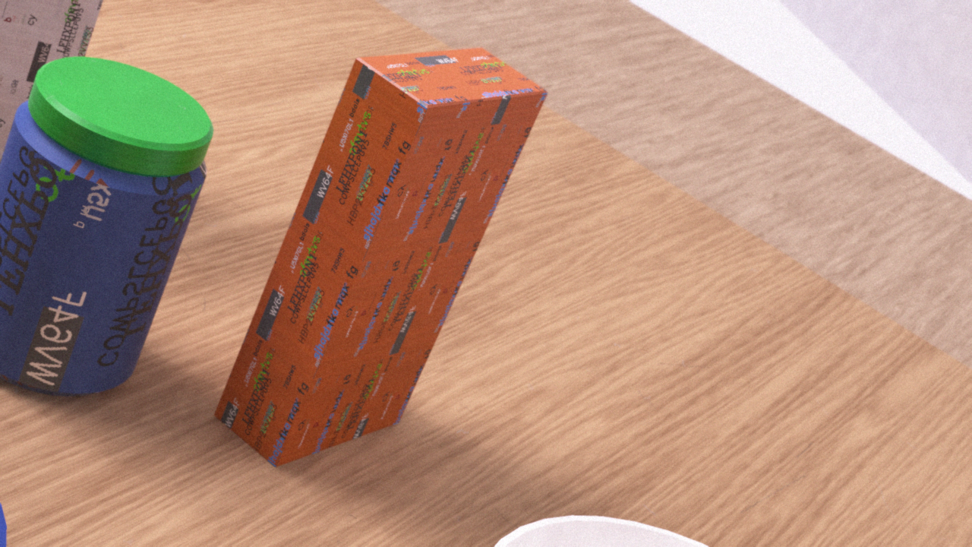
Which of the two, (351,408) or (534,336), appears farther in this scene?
(534,336)

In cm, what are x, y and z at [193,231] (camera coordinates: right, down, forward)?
(-14.6, -2.1, 89.3)

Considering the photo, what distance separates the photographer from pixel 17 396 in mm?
715

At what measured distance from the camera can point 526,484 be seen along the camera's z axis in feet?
2.659

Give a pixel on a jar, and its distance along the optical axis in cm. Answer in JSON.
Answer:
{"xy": [93, 220], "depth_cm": 68.2}

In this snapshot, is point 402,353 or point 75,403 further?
point 402,353

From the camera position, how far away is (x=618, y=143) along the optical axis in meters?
4.111

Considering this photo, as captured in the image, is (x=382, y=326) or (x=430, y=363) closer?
(x=382, y=326)

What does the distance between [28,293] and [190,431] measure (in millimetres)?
91

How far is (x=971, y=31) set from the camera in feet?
16.626

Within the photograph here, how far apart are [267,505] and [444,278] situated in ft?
0.404

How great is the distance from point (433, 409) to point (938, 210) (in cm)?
399.3

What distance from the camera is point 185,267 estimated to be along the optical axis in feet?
2.818

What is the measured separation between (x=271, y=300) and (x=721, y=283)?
44.2 centimetres

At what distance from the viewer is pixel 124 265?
697mm

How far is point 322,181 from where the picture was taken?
0.705 meters

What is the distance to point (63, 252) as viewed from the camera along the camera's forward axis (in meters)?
0.688

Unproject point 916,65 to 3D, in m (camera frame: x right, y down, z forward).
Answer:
(1.261, -0.608, 5.252)
